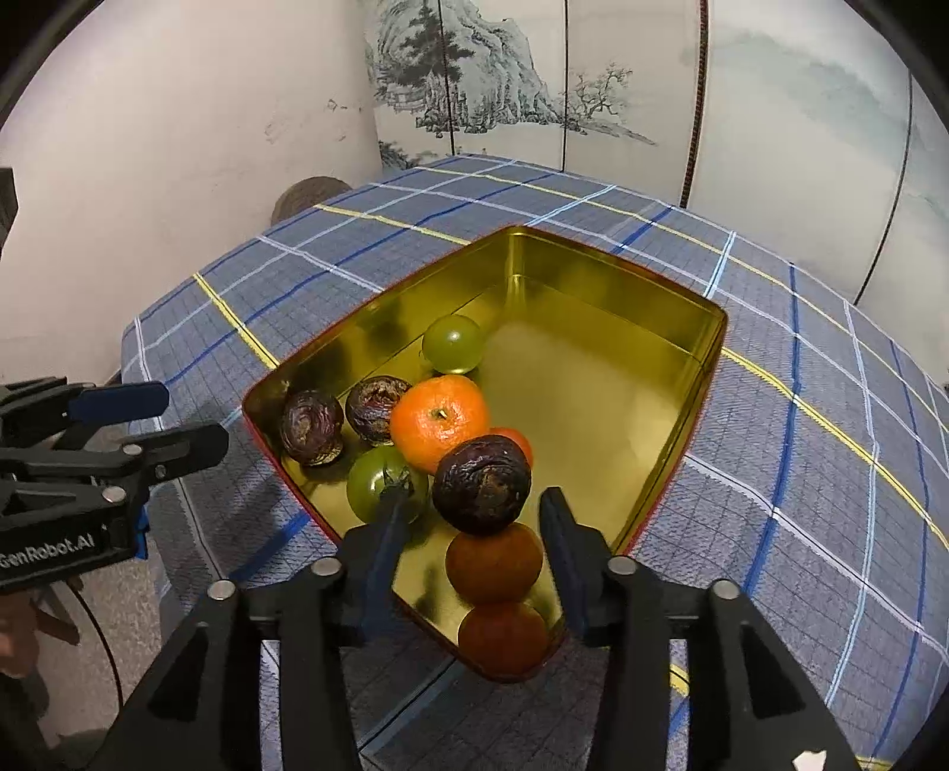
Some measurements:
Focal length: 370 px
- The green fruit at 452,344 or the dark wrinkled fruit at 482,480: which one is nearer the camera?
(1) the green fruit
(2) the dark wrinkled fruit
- 2
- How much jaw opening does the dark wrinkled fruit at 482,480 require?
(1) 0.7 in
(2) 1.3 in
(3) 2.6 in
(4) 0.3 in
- 2
